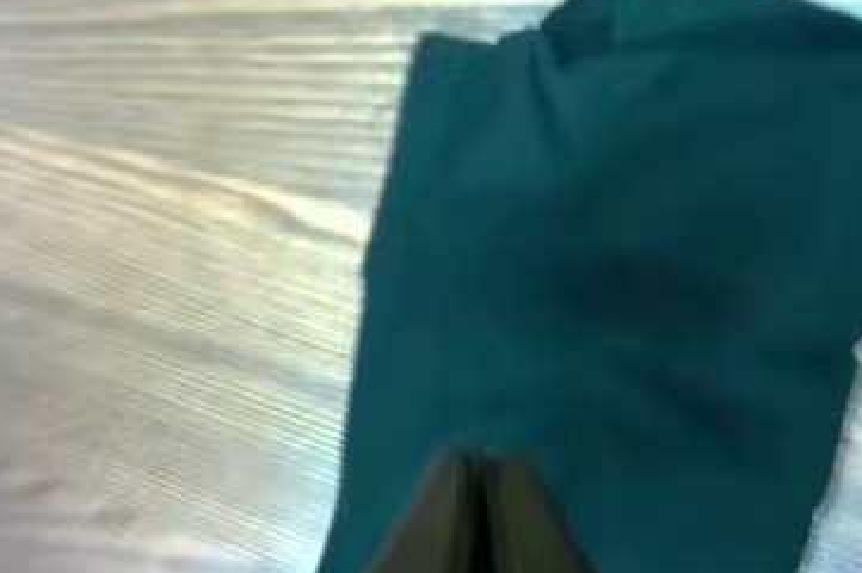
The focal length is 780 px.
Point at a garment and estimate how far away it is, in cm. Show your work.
Position in the image: (660, 151)
Edge pixels: (366, 258), (851, 386)
Size in pixels = sqrt((851 - 366)**2 + (386 - 258)**2) = 502 px
Actual size ~ 17.9 cm
Depth = focal length * actual size / size in pixels = 780 * 17.9 / 502 = 27.8 cm
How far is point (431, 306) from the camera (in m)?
0.291
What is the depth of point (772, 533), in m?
0.262
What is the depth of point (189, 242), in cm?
33.2
